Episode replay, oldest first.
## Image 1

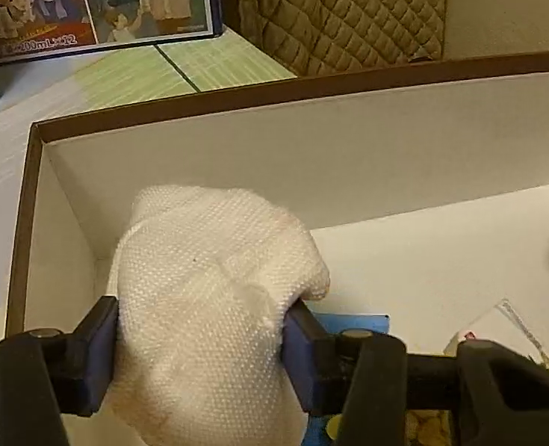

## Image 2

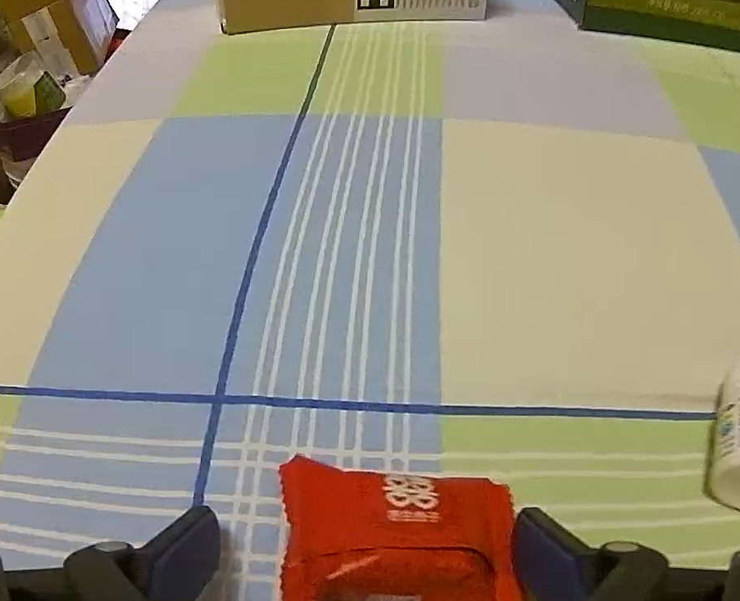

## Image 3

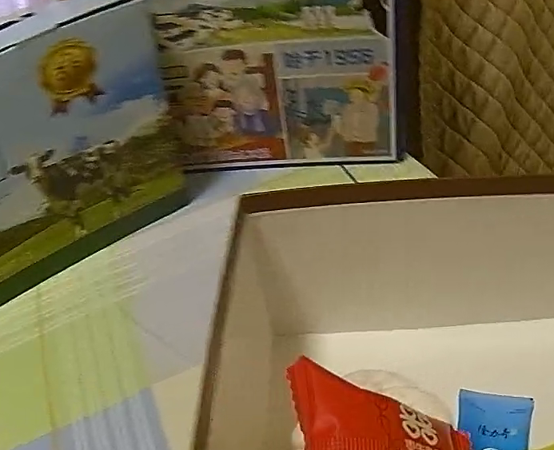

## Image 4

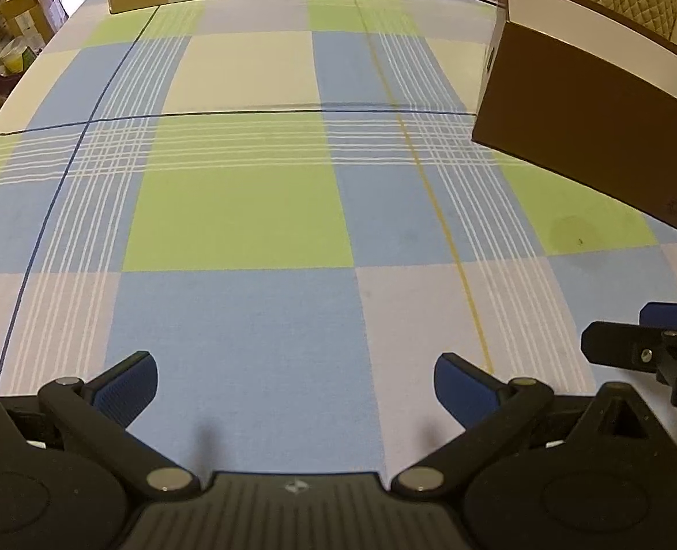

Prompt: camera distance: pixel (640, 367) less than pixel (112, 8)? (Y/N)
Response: Y

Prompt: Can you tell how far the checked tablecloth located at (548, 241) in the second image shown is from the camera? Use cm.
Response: 24.5 cm

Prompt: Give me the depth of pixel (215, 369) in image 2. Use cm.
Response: 20.1 cm

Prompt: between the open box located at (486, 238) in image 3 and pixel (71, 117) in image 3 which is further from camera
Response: pixel (71, 117) in image 3

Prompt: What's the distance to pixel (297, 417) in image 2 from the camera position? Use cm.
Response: 18.9 cm

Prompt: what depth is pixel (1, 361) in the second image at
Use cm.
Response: 20.3 cm

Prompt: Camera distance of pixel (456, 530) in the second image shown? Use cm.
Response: 14.4 cm

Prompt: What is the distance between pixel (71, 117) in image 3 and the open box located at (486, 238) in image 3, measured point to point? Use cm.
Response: 31.7 cm

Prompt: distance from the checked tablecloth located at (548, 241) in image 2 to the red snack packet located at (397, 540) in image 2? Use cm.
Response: 15.0 cm

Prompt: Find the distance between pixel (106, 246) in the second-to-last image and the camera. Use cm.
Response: 51.6 cm

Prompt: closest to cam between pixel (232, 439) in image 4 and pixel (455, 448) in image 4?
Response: pixel (455, 448) in image 4

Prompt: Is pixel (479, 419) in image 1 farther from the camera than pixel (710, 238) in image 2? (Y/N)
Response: N

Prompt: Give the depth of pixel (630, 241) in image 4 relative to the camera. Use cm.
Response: 31.4 cm

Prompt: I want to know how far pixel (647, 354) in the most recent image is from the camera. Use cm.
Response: 14.4 cm

